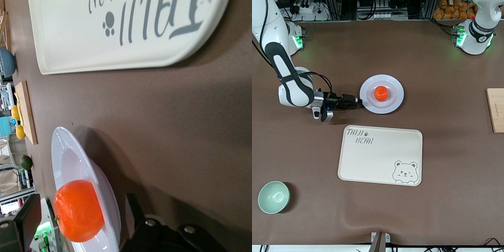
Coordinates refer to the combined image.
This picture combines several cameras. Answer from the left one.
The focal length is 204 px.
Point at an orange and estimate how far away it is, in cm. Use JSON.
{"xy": [79, 210], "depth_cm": 21.7}
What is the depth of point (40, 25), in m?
0.374
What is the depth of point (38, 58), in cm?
39.7
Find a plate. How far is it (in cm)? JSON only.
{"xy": [84, 157], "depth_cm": 19.2}
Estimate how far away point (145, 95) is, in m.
0.153
